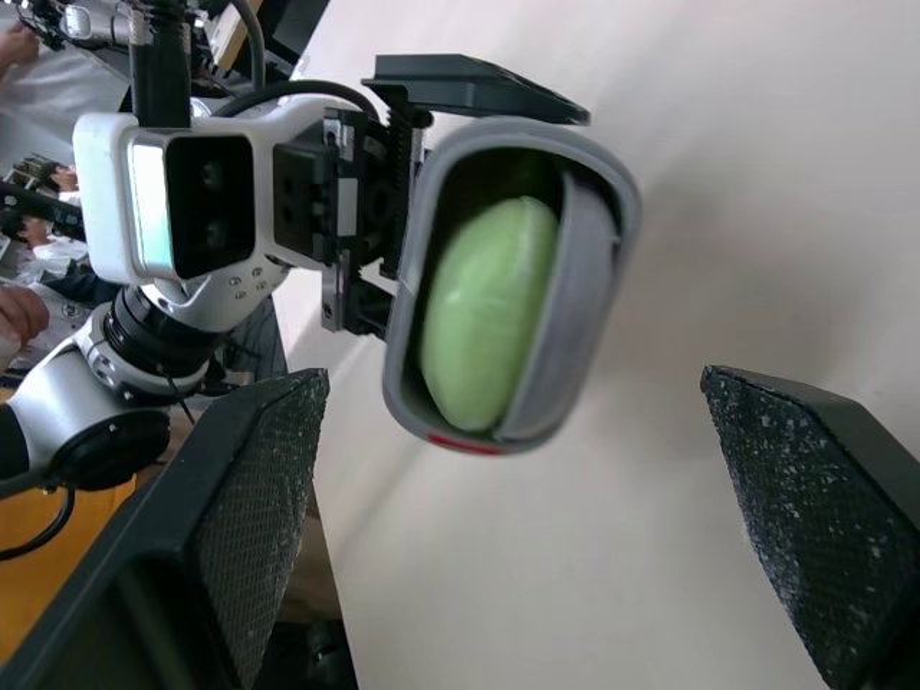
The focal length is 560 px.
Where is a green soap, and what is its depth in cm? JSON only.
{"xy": [490, 281], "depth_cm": 10.1}
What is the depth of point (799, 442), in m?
0.073
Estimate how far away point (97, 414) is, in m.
0.328
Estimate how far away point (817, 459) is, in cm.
6.9
